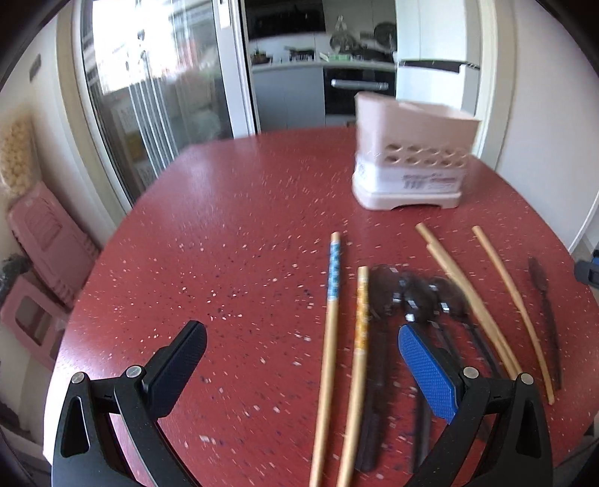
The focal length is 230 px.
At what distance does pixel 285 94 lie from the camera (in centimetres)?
160.3

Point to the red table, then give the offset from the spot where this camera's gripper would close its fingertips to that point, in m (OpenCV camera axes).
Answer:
(232,232), offset (-0.081, -0.063, 0.131)

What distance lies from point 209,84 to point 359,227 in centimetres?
62.4

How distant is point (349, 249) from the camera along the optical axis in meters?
0.228

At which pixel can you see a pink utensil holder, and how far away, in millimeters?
[411,157], 219 millimeters

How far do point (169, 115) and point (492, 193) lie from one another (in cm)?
89.7

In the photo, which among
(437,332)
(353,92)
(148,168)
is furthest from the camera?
(353,92)

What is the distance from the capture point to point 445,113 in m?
0.227

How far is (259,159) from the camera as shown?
1.348 feet

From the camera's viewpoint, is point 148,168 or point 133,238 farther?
point 148,168

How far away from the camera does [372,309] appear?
0.172 m

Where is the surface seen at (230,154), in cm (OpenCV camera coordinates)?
(-15.6, -22.2, 45.2)

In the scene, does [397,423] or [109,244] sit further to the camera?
[109,244]

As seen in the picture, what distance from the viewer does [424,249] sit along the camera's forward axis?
220 mm

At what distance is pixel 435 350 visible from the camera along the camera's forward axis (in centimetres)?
7.6

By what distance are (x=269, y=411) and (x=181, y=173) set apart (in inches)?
18.23

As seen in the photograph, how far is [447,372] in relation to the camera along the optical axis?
0.062 m

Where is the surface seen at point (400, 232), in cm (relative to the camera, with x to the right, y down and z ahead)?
(11.0, -2.7, 24.1)

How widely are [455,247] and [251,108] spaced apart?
580 mm
